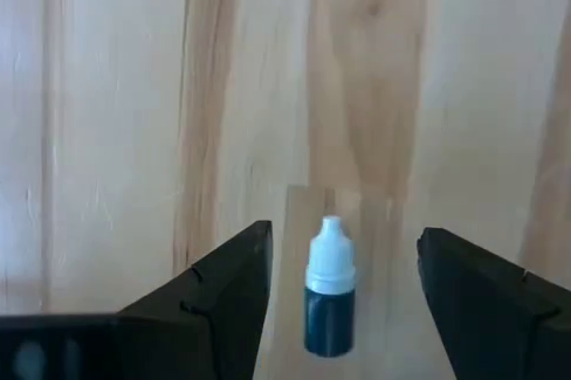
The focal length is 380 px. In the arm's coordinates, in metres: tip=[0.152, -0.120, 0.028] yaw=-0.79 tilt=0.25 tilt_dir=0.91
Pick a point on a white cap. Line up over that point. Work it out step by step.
White cap: pixel (331, 258)
Going straight down, the gripper lands at: (343, 212)
Gap right in the image ~ -0.005 m
Gap up in the image ~ -0.013 m
Image right, in the arm's axes = (cos(yaw), sin(yaw)) = (cos(-0.79), sin(-0.79)) = (0.704, -0.710)
Image up, in the arm's axes = (-sin(yaw), cos(yaw)) = (0.710, 0.704)
Move = gap right * image right + gap up * image up = -0.005 * (0.704, -0.710) + (-0.013) * (0.710, 0.704) = (-0.013, -0.006) m
New position = tip + move = (0.152, -0.120) + (-0.013, -0.006) = (0.139, -0.126) m
Length of the move = sqrt((-0.013)**2 + (-0.006)**2) = 0.014 m
Lined up before moving (within 0.02 m)? 0.014 < 0.02, so yes
